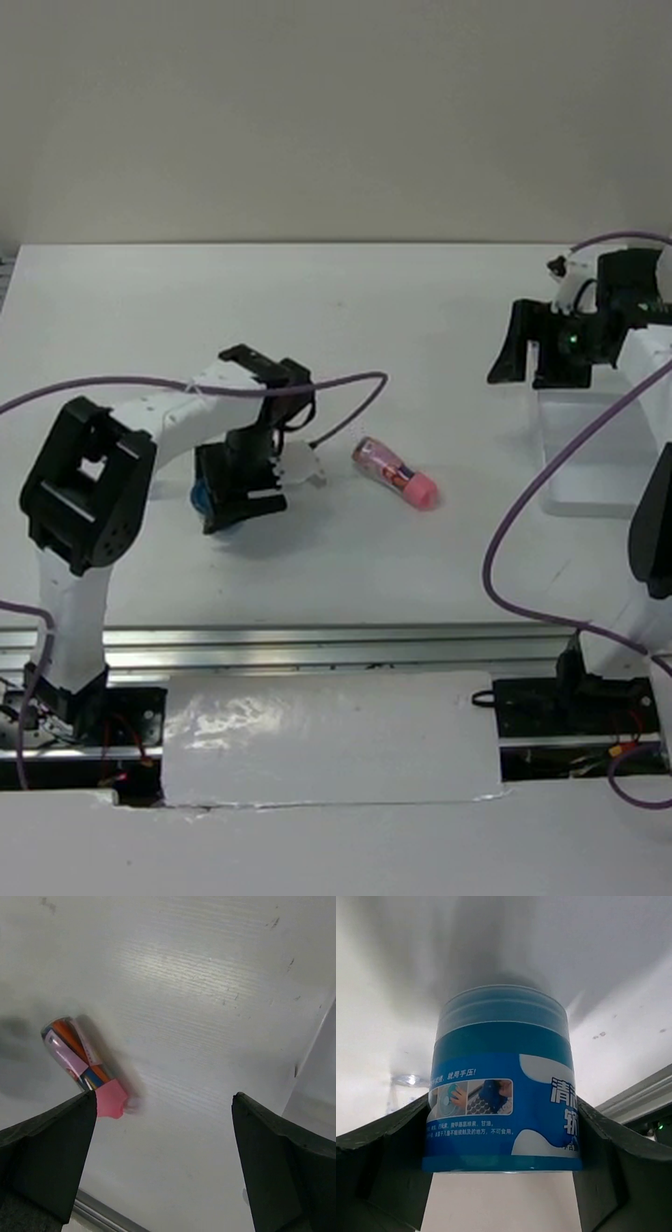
In terms of distance to the camera, between pixel (554, 962) and pixel (533, 1053) the larger belongs to pixel (554, 962).
The estimated distance from pixel (543, 1111) to the round blue pot located at (502, 1099) is 0.6 inches.
The range from the camera to the round blue pot located at (502, 1099) is 3.6 inches.
Measured from the camera, pixel (461, 1212) is 19.8 inches away.
Along the camera's viewing axis, pixel (518, 919) is 4.0 inches out.
Of the two, pixel (543, 1111) and pixel (434, 1180), the one nearest the camera is pixel (543, 1111).
In camera coordinates, pixel (478, 1166) has a depth of 3.3 inches.
The Euclidean distance from pixel (554, 962) to pixel (434, 1180) measures 19.6 inches.
